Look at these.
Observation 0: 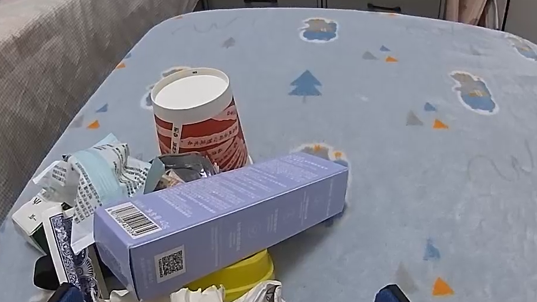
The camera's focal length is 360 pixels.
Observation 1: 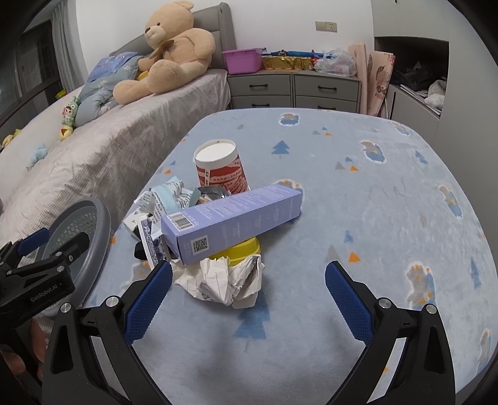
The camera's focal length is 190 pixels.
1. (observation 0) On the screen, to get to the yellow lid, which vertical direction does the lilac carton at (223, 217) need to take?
Down.
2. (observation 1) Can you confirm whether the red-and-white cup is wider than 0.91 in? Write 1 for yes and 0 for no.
1
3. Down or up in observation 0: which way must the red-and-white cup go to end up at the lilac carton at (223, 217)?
Down.
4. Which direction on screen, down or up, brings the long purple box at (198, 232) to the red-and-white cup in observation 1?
Up.
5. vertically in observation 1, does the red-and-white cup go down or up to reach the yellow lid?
Down.
